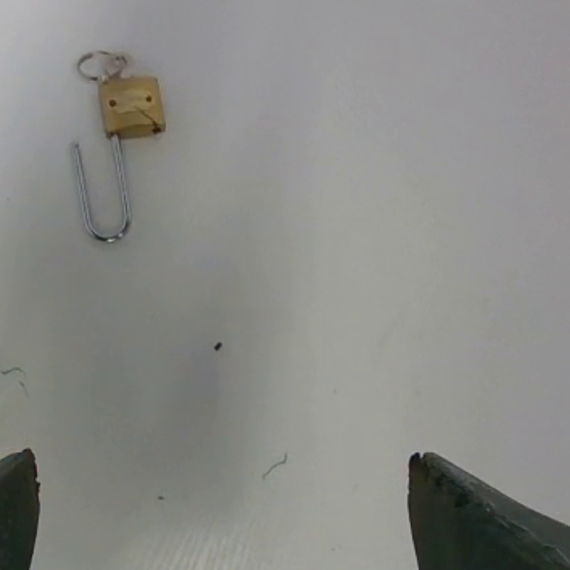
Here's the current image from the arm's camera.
Tell me if the padlock at 129,94 is wider than 2 in. (Y/N)
N
The padlock at 129,94 — depth? A rough figure will do.
Its depth is about 14 in.
